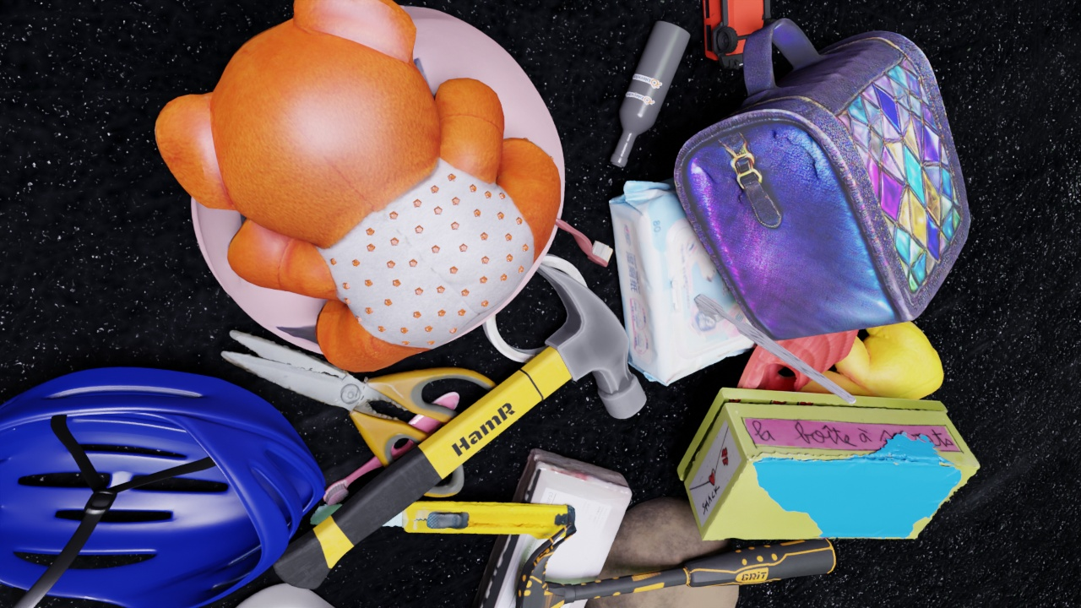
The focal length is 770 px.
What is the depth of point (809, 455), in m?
0.644
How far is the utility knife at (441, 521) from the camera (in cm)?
63.7
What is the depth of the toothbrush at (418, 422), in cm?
62.4
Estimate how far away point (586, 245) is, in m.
0.559
